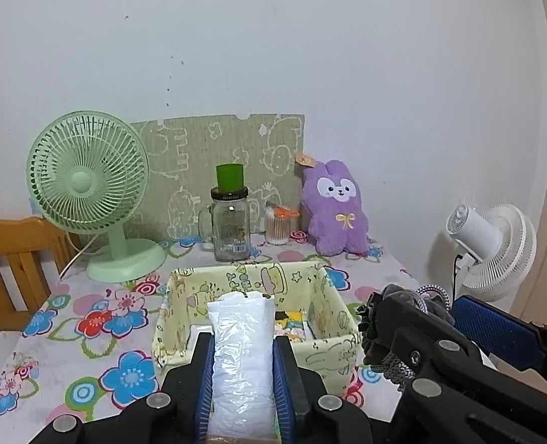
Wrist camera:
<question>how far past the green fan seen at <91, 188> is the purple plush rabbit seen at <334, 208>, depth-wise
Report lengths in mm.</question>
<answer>Around 221 millimeters deeper.</answer>
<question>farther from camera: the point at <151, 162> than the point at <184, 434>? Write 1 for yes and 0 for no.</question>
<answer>1</answer>
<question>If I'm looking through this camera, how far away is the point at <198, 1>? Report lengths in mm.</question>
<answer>542 millimeters.</answer>
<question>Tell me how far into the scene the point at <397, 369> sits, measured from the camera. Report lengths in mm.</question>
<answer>116 millimeters, roughly.</answer>
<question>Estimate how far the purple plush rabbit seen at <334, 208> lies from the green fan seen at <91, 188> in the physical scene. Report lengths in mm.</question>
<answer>The distance is about 464 millimeters.</answer>
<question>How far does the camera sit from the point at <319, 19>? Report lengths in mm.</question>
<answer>It's roughly 609 millimeters from the lens.</answer>
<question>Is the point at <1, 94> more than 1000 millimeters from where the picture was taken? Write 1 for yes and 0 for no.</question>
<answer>0</answer>
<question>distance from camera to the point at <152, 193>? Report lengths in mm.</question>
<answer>Looks like 674 millimeters.</answer>
